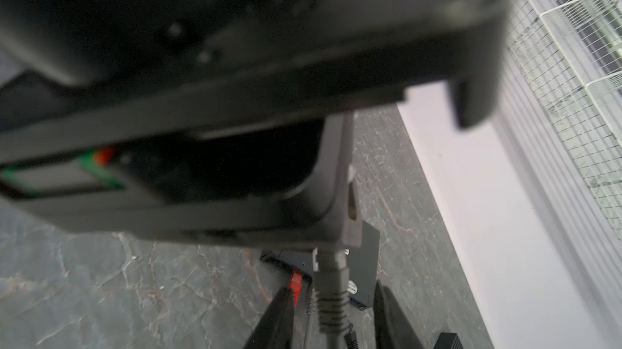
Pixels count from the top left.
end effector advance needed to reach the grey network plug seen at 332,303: 0.2 in
